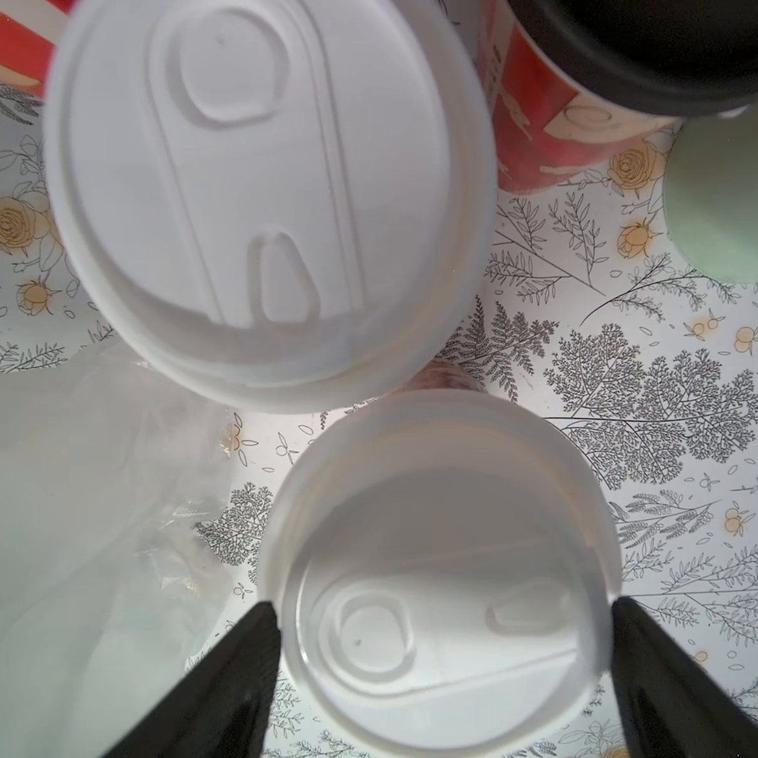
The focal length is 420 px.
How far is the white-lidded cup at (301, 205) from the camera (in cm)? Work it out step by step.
Physical size ≈ 8.1 cm
Edges: (51, 205), (493, 205)
Apparent size = 493 - 51 = 442 px
Depth = focal length * physical size / apparent size = 420 * 8.1 / 442 = 7.7 cm
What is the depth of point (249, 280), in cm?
7.9
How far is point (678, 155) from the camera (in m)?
0.240
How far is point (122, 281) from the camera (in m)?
0.080
